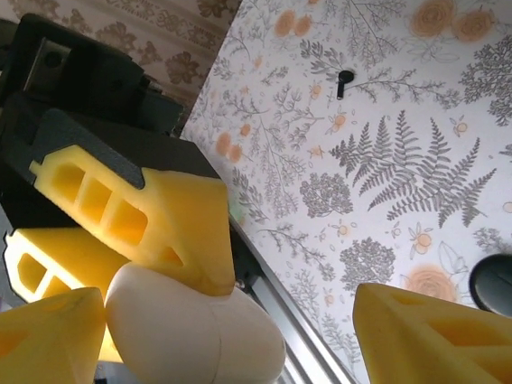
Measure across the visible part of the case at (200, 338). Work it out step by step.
Physical size ≈ 4.6 cm
Opposite edges: (106, 316), (285, 358)
Apparent size = sqrt((285 - 106)^2 + (358 - 316)^2) = 184 px
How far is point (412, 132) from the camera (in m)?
0.327
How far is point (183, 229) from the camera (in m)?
0.092
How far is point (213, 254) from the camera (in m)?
0.095
